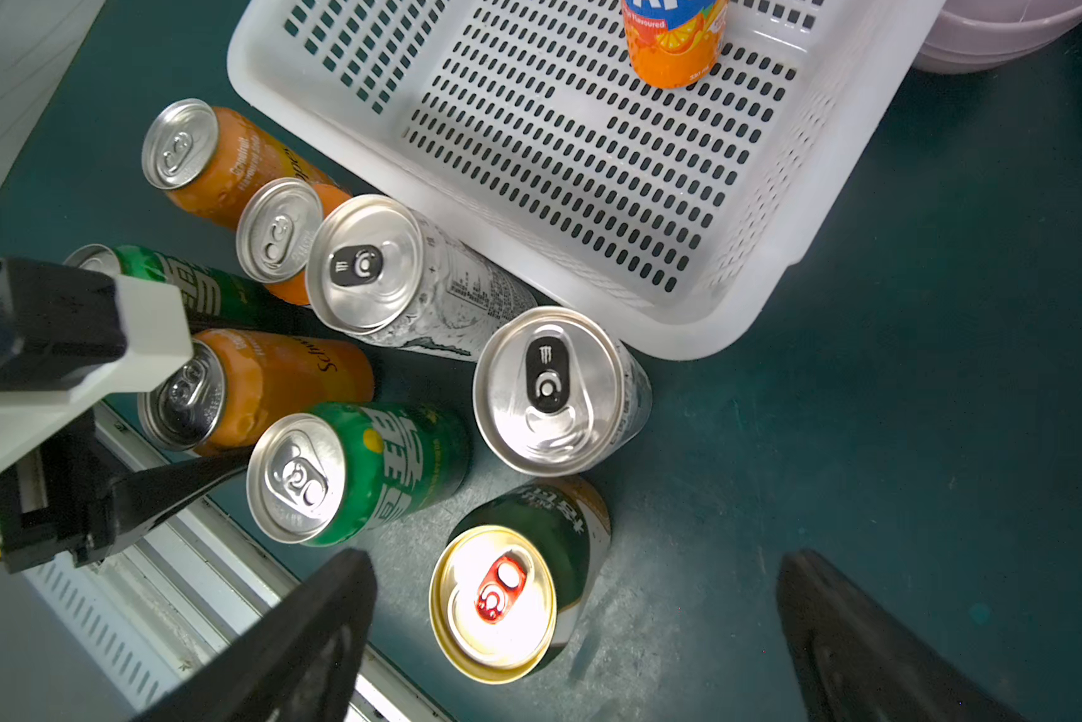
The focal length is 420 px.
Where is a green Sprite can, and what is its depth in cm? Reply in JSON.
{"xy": [347, 465], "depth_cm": 19.2}
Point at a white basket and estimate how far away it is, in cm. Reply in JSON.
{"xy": [456, 80], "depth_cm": 34.8}
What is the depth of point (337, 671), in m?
0.083
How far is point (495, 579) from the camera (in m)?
0.169
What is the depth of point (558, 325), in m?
0.151
